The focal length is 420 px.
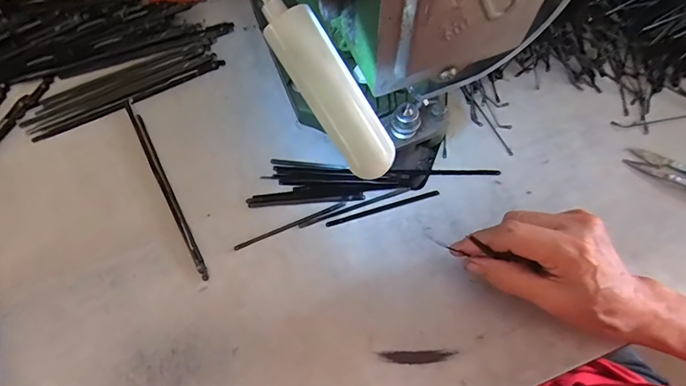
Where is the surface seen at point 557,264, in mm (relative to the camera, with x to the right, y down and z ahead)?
(138, 46, 271)

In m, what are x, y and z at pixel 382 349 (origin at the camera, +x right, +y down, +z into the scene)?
(0.030, 0.120, 0.322)

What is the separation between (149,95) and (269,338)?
0.251 meters

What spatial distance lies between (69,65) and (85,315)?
0.791ft

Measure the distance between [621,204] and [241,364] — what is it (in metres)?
0.339

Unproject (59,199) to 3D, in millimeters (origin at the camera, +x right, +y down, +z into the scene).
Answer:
(-245, 6, 364)

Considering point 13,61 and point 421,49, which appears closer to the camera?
point 421,49

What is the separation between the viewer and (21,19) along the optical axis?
1.344ft

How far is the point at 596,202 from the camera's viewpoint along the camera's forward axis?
0.364 m

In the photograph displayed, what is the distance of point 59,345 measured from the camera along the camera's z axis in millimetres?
324

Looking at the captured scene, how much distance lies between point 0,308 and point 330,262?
0.265m

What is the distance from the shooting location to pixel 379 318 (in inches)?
13.05

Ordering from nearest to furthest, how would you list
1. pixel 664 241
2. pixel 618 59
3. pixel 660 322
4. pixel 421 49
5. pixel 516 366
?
pixel 421 49 < pixel 660 322 < pixel 516 366 < pixel 664 241 < pixel 618 59

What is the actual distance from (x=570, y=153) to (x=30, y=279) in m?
0.471

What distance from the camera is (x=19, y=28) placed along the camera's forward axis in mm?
405

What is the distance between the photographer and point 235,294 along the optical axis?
33.6 cm

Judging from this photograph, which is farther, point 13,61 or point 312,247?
point 13,61

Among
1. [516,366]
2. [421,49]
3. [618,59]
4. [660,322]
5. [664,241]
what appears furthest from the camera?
[618,59]

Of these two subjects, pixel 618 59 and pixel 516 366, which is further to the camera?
pixel 618 59

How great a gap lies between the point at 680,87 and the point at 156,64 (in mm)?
494

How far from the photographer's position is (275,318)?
33.0cm

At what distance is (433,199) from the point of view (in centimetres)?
36.1

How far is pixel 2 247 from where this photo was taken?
35.1 cm
